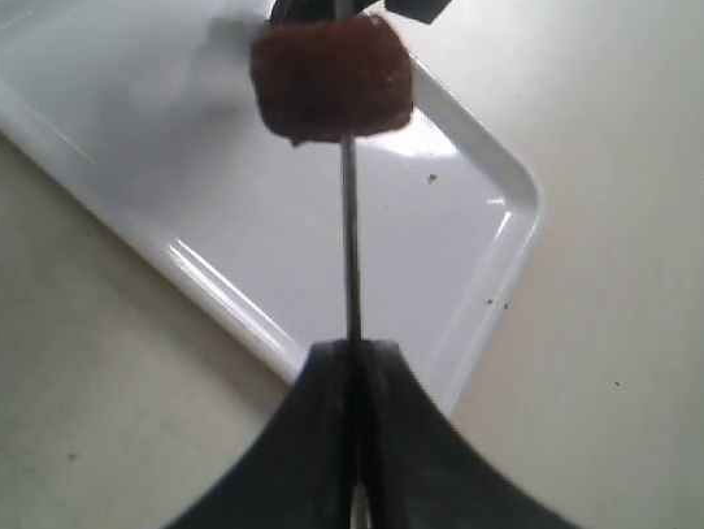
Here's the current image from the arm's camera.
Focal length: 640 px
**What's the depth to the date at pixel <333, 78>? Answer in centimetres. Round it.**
9

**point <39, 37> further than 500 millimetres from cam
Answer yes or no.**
no

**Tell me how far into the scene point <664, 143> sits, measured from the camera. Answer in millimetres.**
453

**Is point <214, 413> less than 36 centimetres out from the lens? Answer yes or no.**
yes

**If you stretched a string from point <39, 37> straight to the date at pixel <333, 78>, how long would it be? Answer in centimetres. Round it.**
22

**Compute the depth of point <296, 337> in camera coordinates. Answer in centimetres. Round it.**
27

